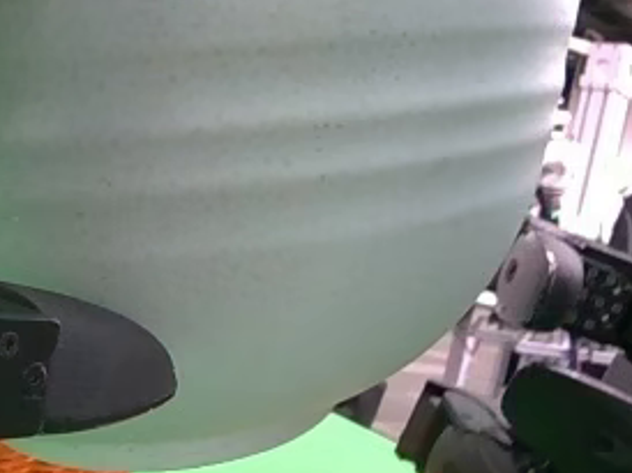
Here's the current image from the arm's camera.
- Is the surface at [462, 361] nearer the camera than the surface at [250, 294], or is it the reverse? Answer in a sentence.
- Of the surface at [250, 294] and the surface at [462, 361], the one nearer the lens is the surface at [250, 294].
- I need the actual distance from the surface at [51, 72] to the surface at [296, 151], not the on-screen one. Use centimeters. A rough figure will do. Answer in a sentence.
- The surface at [51, 72] and the surface at [296, 151] are 3 centimeters apart.
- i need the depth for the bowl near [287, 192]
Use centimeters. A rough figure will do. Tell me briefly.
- The depth at the bowl near [287, 192] is 11 centimeters.
